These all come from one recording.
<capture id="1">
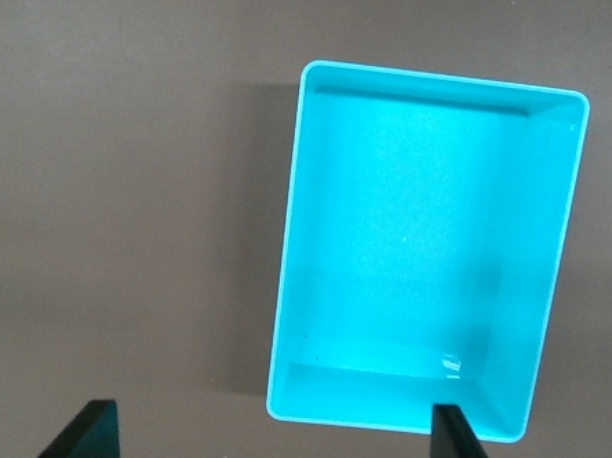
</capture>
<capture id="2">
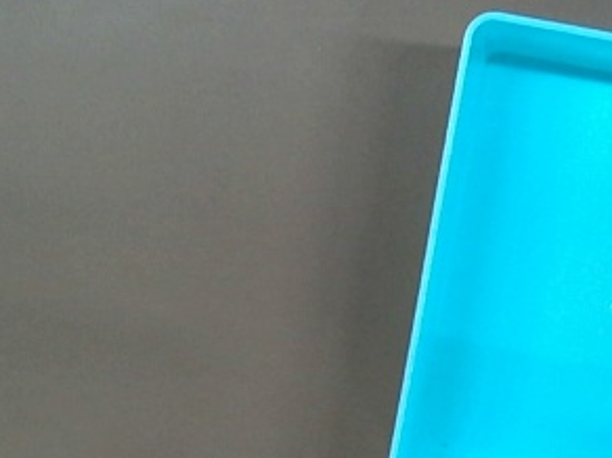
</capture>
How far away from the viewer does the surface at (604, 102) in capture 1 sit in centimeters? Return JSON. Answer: {"result_cm": 53.3}
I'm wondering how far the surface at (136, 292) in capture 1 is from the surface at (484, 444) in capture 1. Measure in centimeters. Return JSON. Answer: {"result_cm": 42.4}
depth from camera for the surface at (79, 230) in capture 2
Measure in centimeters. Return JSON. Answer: {"result_cm": 58.4}
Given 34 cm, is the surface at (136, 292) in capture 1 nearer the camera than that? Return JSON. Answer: {"result": false}
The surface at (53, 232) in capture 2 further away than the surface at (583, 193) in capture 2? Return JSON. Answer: {"result": true}
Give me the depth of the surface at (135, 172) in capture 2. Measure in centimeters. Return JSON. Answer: {"result_cm": 57.0}
